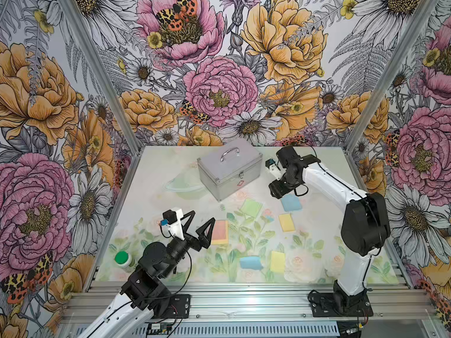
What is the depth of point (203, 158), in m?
0.979
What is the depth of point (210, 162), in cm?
97.8
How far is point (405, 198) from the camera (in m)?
0.876
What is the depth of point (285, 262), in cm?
85.3
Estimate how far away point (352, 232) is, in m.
0.517
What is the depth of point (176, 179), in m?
1.110
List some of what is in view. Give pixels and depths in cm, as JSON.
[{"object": "yellow memo pad", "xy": [277, 263], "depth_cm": 85.1}, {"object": "clear glass bowl", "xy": [189, 185], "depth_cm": 108.0}]
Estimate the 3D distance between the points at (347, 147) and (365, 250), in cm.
86.6
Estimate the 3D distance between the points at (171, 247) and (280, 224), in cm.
48.8
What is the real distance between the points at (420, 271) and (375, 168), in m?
0.450
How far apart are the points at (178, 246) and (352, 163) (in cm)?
104.5
